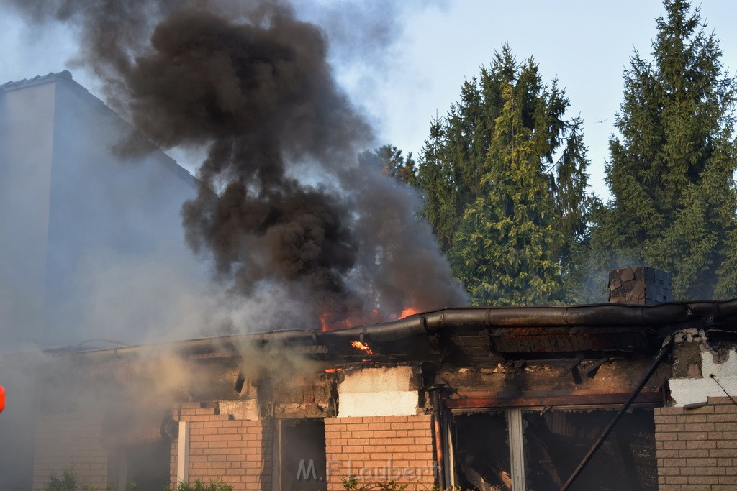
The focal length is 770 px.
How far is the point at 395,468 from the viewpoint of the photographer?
8242mm

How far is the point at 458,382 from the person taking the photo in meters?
8.22

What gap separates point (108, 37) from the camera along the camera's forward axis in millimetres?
11039

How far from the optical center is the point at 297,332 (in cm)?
834

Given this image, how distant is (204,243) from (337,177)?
2.28 meters

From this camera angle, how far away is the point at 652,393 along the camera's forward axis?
7.26m

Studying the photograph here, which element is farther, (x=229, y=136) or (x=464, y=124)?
(x=464, y=124)

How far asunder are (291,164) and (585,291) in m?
15.6

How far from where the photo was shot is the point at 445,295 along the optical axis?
11.9 meters

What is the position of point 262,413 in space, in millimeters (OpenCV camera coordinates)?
(-1285, 2038, 9328)

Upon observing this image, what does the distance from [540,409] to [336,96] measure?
588cm

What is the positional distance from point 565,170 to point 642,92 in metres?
3.51

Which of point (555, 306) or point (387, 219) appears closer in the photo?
point (555, 306)

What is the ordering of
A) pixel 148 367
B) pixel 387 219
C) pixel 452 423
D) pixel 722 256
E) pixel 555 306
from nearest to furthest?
1. pixel 555 306
2. pixel 452 423
3. pixel 148 367
4. pixel 387 219
5. pixel 722 256

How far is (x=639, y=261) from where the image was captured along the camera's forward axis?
2372cm

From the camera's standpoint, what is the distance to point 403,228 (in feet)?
40.2

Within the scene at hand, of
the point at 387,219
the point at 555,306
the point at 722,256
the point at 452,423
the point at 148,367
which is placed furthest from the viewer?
the point at 722,256

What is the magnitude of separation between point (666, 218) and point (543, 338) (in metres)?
17.9

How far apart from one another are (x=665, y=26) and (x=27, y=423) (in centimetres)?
2263

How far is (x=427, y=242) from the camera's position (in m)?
14.9

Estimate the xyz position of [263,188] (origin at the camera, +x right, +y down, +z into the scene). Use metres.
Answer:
(-1.51, -0.82, 11.11)

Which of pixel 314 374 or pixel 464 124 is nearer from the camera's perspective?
pixel 314 374

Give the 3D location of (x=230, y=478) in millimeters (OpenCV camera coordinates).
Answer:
(-1662, 2812, 9297)
